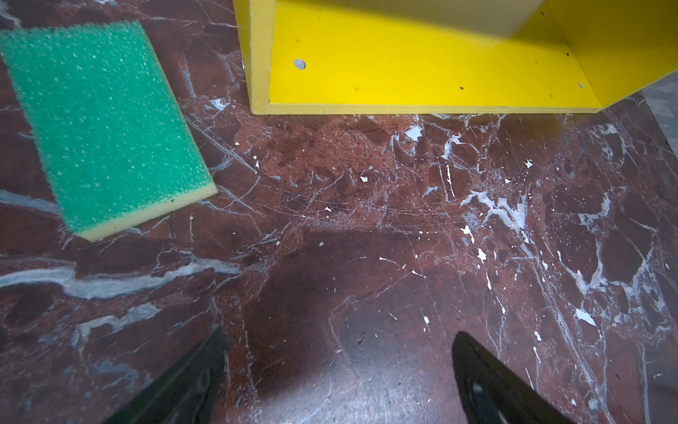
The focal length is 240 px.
How far sideways must you move the gripper to be aligned with the sponge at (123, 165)? No need to be exact. Use a full sentence.
Answer:
Measured sideways from the fingers, the position of the sponge is 12 cm to the left.
Estimate how far from the lens the sponge is. No need to be exact. Use a full sentence.
Answer:
The distance between the lens and the sponge is 13 cm.
in gripper-cam coordinates, is the sponge an up move or a down move? Use a full sentence.
Answer:
Seen from the hand camera, aiming at the sponge calls for a shift up.
